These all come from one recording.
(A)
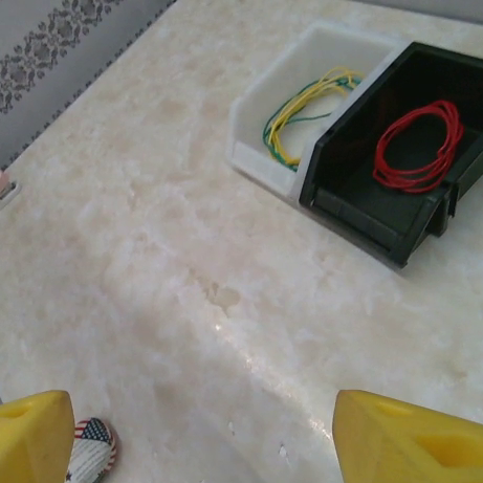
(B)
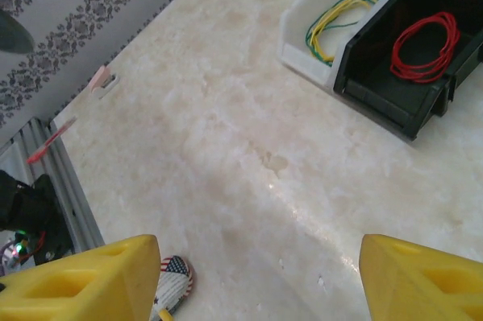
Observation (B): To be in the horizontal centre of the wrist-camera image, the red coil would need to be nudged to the left.
